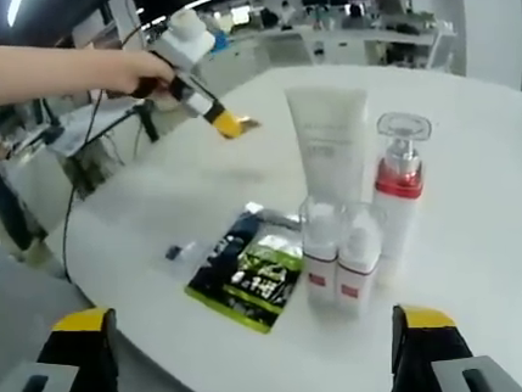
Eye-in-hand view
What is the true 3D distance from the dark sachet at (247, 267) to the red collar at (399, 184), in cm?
19.3 centimetres
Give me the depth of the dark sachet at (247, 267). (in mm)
290 millimetres
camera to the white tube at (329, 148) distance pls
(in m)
0.184 metres
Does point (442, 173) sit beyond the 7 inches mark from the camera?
yes
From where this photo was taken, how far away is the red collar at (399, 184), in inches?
6.4 inches
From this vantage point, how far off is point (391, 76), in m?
0.795 metres
